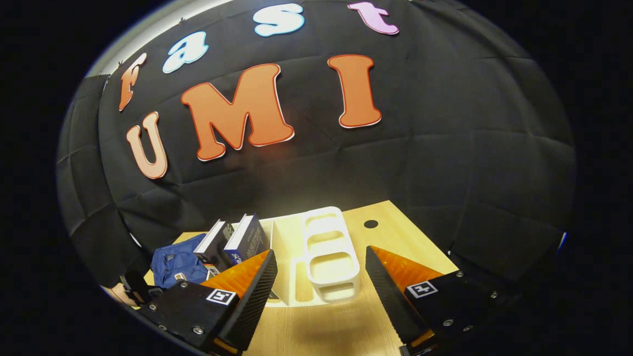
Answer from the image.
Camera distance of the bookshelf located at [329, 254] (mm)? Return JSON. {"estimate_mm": 337}
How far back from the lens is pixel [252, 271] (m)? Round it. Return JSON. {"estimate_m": 0.10}
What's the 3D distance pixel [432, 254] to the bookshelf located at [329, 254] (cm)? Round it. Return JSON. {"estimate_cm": 34}
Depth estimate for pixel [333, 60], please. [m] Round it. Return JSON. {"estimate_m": 0.51}
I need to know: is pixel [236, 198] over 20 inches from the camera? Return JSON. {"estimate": true}
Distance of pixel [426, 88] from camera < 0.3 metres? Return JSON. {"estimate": false}
